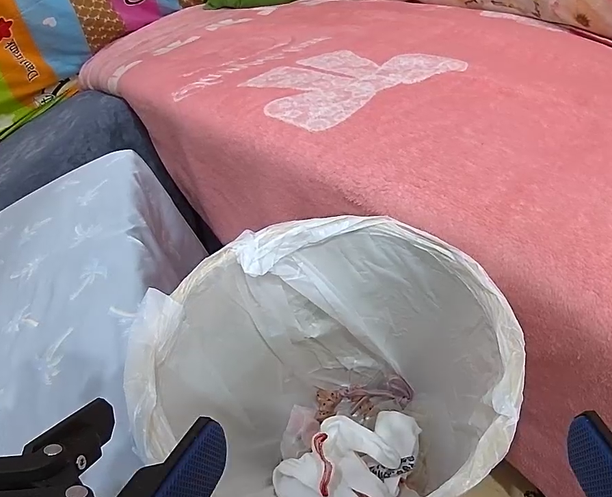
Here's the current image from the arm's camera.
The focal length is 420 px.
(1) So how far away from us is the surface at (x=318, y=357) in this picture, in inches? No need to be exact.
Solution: I'd say 17 inches.
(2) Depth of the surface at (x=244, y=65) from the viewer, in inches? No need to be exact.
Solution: Maybe 25 inches.
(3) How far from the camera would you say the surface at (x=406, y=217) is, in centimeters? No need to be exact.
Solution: 32 centimeters or so.
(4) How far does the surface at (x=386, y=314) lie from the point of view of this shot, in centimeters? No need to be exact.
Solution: Somewhere near 38 centimeters.
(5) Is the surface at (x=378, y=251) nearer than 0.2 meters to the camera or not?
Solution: No.
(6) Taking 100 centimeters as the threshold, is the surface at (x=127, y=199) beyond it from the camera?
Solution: No.
